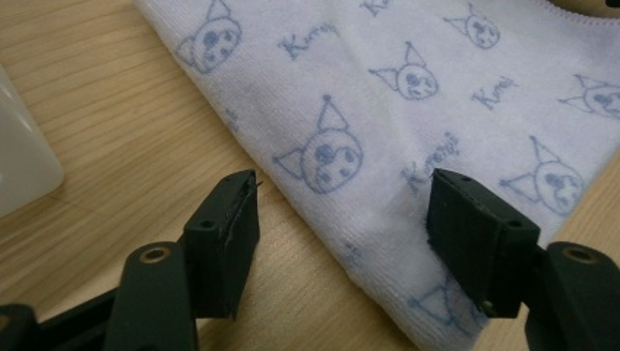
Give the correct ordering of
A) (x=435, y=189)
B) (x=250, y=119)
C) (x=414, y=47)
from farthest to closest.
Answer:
1. (x=414, y=47)
2. (x=250, y=119)
3. (x=435, y=189)

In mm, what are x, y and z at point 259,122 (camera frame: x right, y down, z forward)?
(-17, -18, 105)

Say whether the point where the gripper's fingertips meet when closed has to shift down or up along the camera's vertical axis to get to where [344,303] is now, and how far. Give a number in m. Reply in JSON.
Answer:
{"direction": "down", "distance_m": 0.033}

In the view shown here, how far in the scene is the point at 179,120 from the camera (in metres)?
0.12

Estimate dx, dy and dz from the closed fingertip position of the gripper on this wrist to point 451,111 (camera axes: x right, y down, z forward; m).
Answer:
(0.042, -0.031, 0.002)

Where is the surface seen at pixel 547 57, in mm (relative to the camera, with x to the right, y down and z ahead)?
(106, -53, 141)

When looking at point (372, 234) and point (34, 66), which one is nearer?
point (372, 234)

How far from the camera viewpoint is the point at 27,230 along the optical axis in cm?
9.7

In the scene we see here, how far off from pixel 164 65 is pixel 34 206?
0.238ft

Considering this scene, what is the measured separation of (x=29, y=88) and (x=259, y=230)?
0.11 m

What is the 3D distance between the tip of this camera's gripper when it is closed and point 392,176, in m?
0.03

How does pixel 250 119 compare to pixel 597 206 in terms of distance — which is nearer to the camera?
pixel 250 119

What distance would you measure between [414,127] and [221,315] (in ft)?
0.25

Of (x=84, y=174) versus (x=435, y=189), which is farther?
(x=84, y=174)

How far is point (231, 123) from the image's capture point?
0.366 ft

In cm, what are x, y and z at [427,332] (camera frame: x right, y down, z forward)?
(2.9, 3.9, 7.9)

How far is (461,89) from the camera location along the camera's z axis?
12.3cm

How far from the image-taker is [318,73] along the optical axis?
10.6cm

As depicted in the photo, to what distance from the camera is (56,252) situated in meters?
0.10

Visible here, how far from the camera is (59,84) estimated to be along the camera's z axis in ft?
0.41

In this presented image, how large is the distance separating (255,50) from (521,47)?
120 mm

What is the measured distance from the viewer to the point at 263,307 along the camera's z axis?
0.315 ft

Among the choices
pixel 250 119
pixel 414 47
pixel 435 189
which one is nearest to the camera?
pixel 435 189

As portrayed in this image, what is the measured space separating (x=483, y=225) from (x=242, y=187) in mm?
57

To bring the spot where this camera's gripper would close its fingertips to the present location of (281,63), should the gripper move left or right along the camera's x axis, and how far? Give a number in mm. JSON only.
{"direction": "left", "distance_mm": 19}

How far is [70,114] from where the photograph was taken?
119mm

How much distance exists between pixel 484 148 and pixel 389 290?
0.176 ft
